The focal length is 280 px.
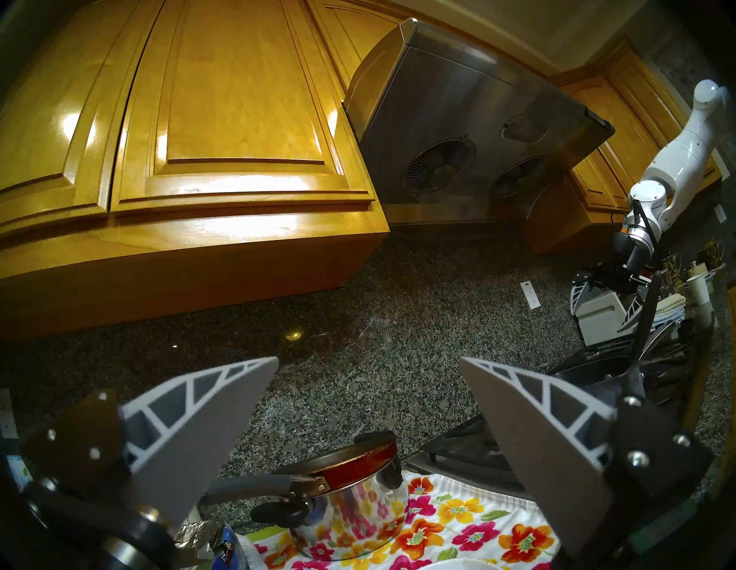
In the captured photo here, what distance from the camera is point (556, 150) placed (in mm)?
800

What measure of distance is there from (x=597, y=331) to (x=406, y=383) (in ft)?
2.926

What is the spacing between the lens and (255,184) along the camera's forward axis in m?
0.417

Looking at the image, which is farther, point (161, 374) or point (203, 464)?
point (161, 374)

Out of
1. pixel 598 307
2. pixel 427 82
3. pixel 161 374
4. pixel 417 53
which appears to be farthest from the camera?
pixel 598 307

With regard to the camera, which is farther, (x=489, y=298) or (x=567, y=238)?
(x=567, y=238)

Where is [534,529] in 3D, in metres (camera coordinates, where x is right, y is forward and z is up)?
(0.185, 0.248, -0.271)

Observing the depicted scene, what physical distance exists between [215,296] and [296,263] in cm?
18.5

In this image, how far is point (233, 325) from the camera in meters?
0.607

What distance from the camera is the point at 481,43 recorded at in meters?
1.197

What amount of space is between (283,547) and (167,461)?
47.3 centimetres

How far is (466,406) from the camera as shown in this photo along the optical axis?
765mm

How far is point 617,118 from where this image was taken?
1.339 m

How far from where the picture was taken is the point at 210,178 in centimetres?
39.0

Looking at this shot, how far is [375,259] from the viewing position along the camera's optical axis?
0.822 m

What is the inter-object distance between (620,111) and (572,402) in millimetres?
2264

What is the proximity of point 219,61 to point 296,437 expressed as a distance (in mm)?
801

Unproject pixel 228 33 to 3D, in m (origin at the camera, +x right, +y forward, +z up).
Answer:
(-0.320, 0.518, 0.582)

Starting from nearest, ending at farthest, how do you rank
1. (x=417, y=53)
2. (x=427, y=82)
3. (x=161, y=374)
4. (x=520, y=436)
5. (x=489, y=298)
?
(x=520, y=436) → (x=417, y=53) → (x=427, y=82) → (x=161, y=374) → (x=489, y=298)

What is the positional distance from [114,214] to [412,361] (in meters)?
0.702

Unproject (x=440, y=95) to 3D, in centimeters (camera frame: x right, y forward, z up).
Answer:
(14.3, 50.9, 37.5)

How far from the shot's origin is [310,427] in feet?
1.944
